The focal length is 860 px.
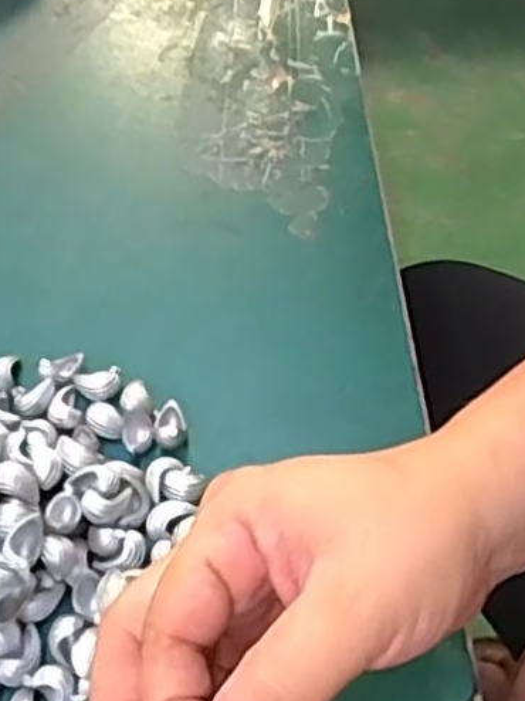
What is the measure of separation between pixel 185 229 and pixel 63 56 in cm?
15.8

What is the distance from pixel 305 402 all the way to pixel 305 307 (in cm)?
4.8

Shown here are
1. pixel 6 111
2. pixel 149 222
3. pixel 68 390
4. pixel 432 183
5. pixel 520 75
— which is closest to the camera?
pixel 68 390

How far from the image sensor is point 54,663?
30.7 cm

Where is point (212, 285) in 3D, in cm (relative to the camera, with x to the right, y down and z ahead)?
(-2.3, -3.1, 40.4)

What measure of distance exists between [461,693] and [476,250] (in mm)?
1128

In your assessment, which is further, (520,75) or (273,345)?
(520,75)

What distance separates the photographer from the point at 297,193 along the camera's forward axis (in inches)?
16.69

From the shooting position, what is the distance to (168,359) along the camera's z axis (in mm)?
385

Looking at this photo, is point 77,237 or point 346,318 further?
point 77,237

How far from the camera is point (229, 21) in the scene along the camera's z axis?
49.9 cm

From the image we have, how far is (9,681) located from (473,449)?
176mm

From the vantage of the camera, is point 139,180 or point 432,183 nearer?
point 139,180

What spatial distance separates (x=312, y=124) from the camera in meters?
0.451

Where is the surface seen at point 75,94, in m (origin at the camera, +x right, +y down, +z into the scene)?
(-0.105, -0.145, 0.478)

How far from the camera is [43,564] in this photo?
1.032 feet

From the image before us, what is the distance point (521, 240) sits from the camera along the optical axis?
4.493 feet

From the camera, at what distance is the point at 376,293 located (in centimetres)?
38.8

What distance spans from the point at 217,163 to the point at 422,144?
3.469ft

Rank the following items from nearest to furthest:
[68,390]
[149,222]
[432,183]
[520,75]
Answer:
[68,390] → [149,222] → [432,183] → [520,75]

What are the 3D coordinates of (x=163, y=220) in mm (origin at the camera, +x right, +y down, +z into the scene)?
(-49, -65, 427)

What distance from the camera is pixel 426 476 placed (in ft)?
0.804

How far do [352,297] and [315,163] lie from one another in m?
0.086
